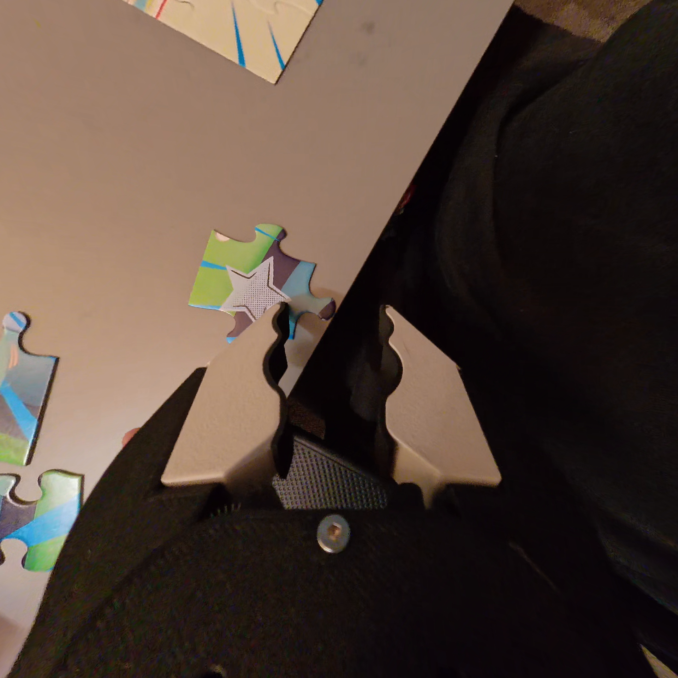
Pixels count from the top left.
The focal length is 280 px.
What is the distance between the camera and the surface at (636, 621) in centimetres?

Roughly 15.3 cm

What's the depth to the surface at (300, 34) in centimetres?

Roughly 15.7 cm

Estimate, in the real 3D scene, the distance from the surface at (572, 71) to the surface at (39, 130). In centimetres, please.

Roughly 29.5 cm

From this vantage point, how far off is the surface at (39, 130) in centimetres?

Roughly 14.9 cm

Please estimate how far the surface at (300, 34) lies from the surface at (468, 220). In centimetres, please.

Roughly 13.9 cm

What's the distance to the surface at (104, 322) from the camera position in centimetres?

Roughly 14.9 cm

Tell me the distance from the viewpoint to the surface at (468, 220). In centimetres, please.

Roughly 16.0 cm

